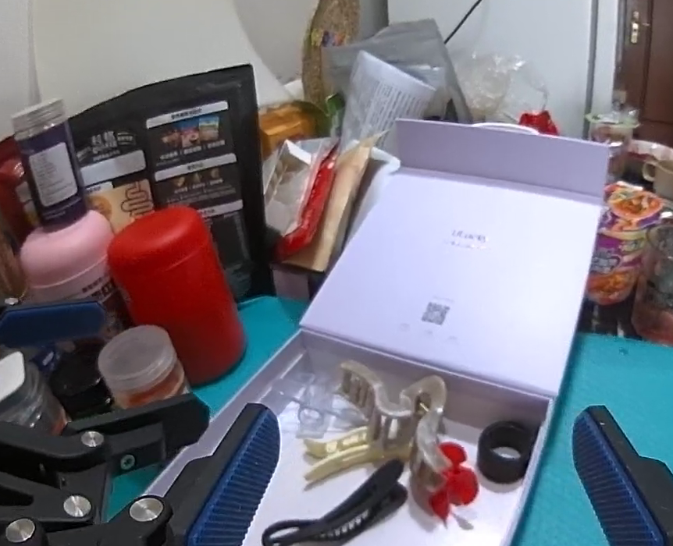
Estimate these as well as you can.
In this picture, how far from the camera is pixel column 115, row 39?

About 50.9 centimetres from the camera.

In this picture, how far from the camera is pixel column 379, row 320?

About 39.6 centimetres from the camera.

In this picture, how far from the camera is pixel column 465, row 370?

About 34.3 centimetres from the camera.

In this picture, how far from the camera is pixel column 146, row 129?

About 45.0 centimetres from the camera.

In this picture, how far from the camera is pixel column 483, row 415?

About 34.9 centimetres from the camera.

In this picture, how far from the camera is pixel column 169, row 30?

About 57.5 centimetres from the camera.

